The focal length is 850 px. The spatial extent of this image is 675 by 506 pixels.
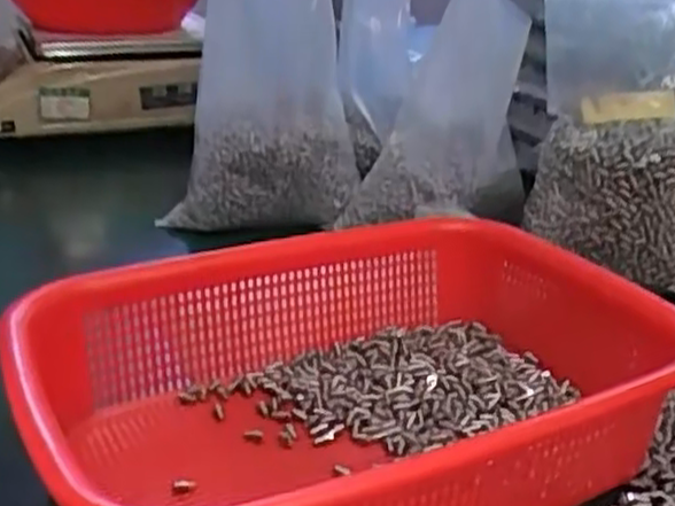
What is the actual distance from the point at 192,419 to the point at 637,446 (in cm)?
22.0

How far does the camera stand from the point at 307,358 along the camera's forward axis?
483mm

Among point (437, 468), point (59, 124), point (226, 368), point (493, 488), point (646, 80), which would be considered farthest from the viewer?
point (59, 124)

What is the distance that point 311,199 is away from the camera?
69.4cm

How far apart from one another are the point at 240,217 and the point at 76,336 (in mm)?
290

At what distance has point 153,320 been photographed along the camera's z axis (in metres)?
0.45

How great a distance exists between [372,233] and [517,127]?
365mm

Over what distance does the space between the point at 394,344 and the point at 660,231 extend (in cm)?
19.5

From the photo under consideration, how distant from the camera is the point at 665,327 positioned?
389mm

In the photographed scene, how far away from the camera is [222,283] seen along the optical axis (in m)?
0.46

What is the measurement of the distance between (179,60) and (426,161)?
425 mm

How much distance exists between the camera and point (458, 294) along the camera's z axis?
51.5cm

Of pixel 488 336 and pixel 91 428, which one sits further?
pixel 488 336

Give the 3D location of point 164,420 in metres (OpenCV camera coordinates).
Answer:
(-0.088, 0.086, 0.441)

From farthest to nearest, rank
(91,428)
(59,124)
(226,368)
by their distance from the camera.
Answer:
(59,124) → (226,368) → (91,428)

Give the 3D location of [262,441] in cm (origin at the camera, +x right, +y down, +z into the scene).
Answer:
(-3.7, 9.2, 41.7)

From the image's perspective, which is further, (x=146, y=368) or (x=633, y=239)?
(x=633, y=239)

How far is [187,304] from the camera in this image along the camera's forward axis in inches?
17.83

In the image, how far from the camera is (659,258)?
0.55m

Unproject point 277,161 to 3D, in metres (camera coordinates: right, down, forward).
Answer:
(-0.047, -0.071, 0.662)

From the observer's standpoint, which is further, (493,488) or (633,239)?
(633,239)

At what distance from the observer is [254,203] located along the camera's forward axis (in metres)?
0.69

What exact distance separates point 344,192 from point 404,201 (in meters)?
0.08
